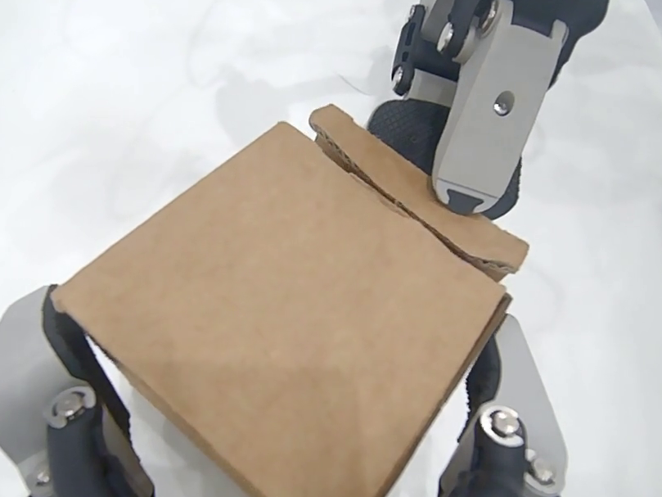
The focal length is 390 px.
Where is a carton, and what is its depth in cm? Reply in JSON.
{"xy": [285, 349], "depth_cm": 8.4}
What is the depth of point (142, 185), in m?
0.20
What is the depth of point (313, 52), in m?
0.26
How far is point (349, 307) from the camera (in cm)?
9.2
